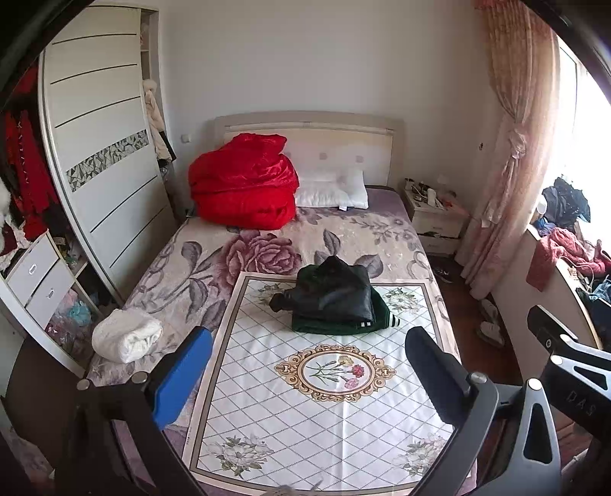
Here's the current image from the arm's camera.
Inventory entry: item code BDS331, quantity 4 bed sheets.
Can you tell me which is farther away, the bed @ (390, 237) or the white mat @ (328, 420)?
bed

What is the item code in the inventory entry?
The item code is BDS331.

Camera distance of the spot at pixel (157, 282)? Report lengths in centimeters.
96.2

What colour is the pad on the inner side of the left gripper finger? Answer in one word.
Blue

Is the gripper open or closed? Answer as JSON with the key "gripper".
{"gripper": "open"}

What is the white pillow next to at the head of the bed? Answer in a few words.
A folded red quilt

